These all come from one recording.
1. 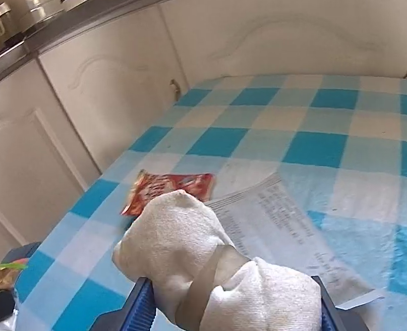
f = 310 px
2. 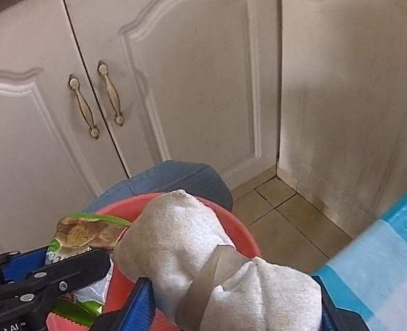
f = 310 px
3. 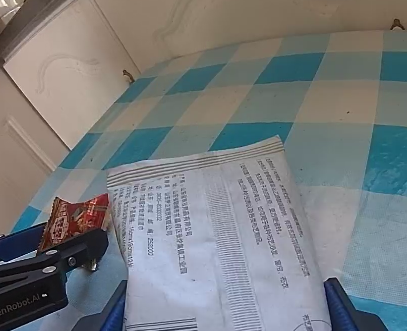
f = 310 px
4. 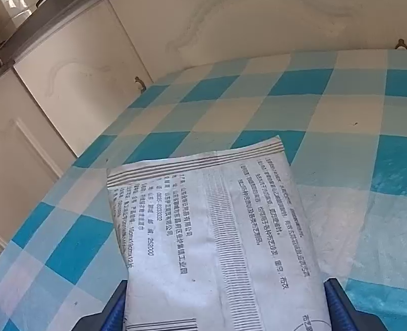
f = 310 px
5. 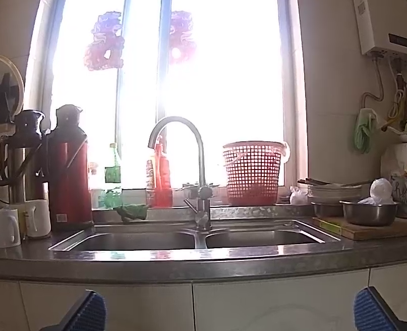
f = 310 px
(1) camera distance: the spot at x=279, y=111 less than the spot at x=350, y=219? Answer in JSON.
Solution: {"answer": false}
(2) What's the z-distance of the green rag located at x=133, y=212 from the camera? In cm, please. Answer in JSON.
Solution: {"answer_cm": 107.9}
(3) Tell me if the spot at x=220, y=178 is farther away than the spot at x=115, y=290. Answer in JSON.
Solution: {"answer": true}
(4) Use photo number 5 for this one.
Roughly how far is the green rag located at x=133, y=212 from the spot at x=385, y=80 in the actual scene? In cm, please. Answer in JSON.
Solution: {"answer_cm": 116.9}
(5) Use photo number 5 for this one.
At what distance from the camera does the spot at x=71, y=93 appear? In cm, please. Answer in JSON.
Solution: {"answer_cm": 128.1}
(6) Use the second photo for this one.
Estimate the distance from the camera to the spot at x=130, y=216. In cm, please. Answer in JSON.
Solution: {"answer_cm": 34.2}
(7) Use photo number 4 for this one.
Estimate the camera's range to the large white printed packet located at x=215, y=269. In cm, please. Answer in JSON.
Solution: {"answer_cm": 11.5}
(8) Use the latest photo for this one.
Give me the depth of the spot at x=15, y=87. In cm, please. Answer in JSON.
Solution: {"answer_cm": 107.9}
